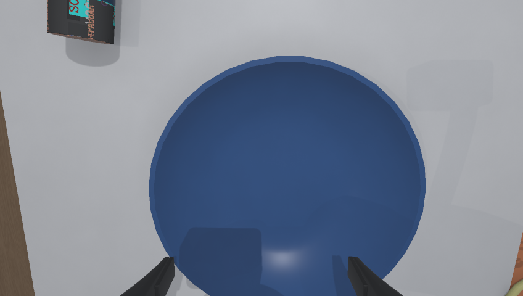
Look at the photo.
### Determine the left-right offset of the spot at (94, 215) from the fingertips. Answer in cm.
left 12.0 cm

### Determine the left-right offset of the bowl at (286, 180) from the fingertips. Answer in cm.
right 1.7 cm

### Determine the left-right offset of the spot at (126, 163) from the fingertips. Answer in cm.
left 9.3 cm

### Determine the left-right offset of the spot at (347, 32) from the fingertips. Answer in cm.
right 5.4 cm

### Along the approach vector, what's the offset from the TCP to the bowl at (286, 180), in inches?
1.6 in

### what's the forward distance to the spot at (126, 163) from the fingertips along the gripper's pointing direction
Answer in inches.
1.8 in

